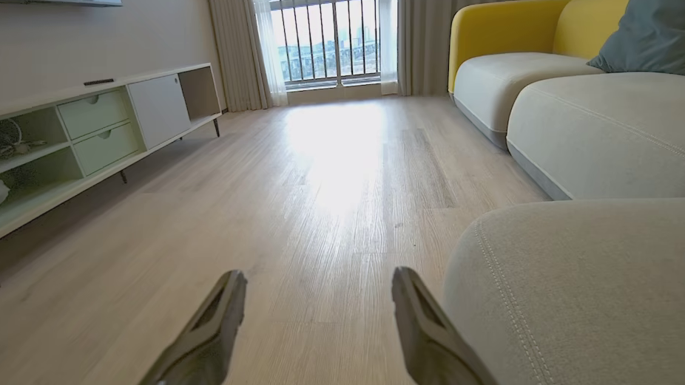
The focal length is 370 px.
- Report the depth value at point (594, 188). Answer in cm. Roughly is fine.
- 93 cm.
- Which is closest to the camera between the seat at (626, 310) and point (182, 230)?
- The seat at (626, 310).
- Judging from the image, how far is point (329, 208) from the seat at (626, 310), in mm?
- 1062 mm.
